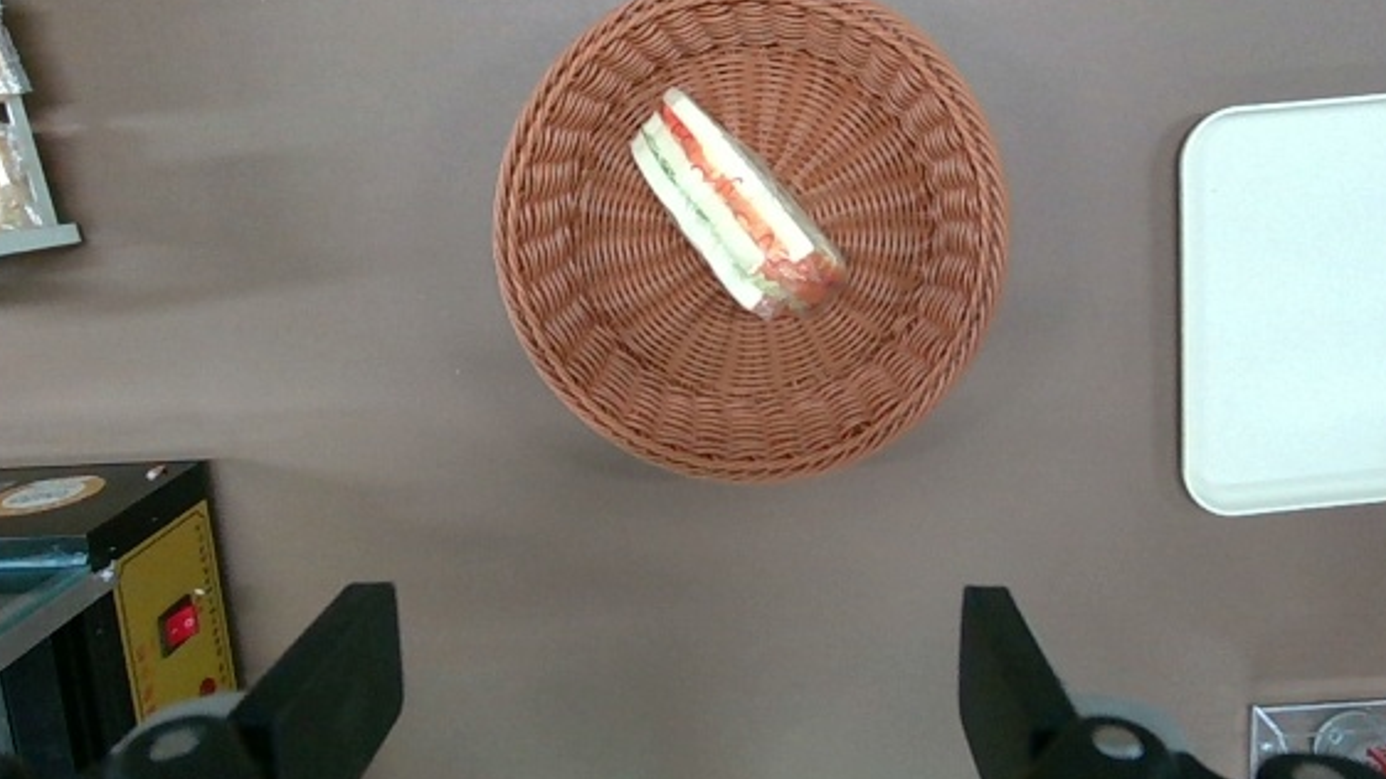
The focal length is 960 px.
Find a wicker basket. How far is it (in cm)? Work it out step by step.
Pixel: (580, 358)
Edge pixels: (494, 225), (1007, 225)
Apparent size = 1007 - 494 = 513 px
Actual size ~ 29.2 cm
Depth = focal length * actual size / apparent size = 960 * 29.2 / 513 = 54.6 cm
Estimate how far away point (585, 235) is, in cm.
58.9
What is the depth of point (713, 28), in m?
0.548
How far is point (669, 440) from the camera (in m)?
0.577
